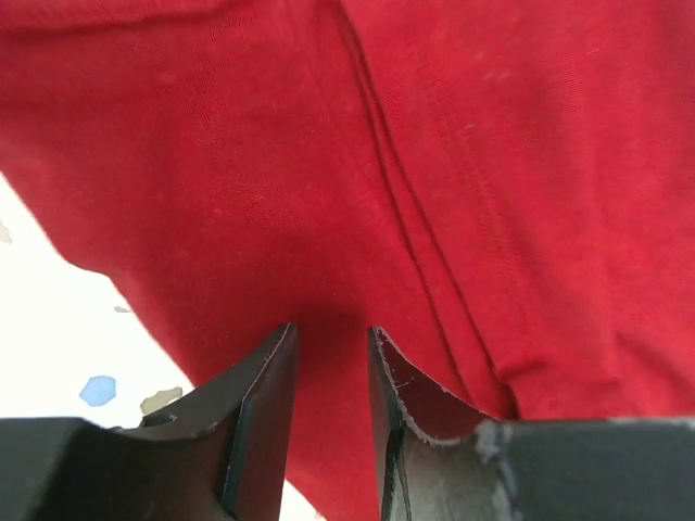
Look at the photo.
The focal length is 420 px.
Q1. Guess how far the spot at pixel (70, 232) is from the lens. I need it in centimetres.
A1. 12.7 cm

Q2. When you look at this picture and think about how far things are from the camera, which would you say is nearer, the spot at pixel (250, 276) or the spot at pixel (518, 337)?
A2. the spot at pixel (250, 276)

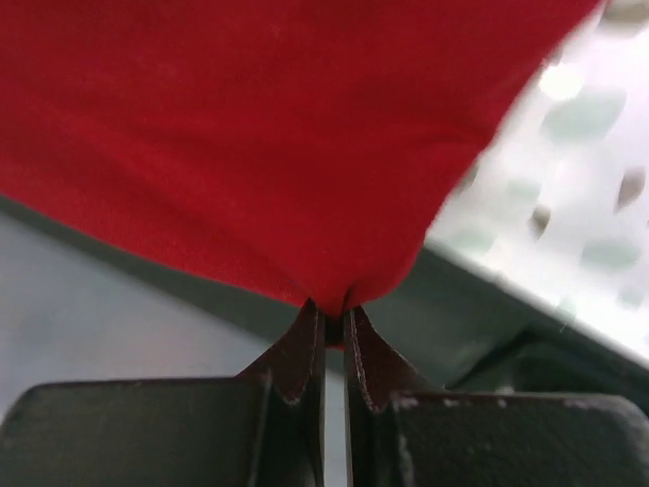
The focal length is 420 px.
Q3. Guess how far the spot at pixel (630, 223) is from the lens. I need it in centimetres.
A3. 14.2 cm

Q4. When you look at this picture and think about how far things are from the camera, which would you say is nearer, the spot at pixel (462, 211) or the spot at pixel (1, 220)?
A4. the spot at pixel (462, 211)

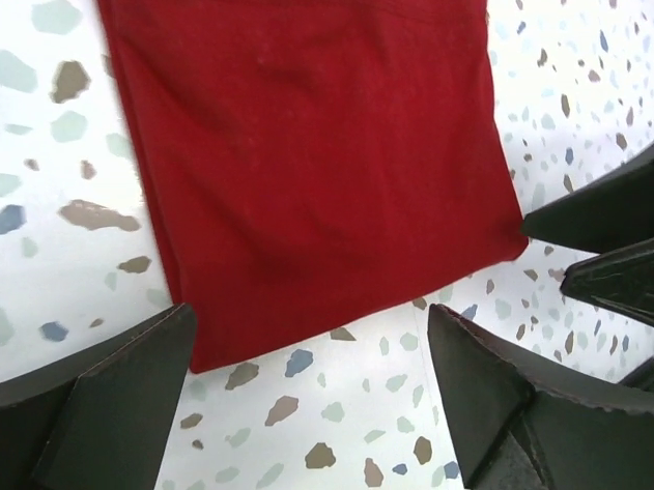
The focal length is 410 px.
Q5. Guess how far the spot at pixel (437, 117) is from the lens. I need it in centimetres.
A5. 27.0 cm

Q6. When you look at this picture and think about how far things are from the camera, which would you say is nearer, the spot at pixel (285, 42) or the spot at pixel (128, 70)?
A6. the spot at pixel (128, 70)

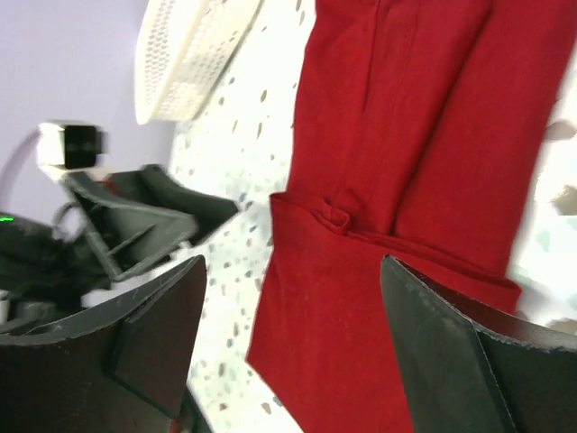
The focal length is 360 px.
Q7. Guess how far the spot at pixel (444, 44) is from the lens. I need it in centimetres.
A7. 23.4 cm

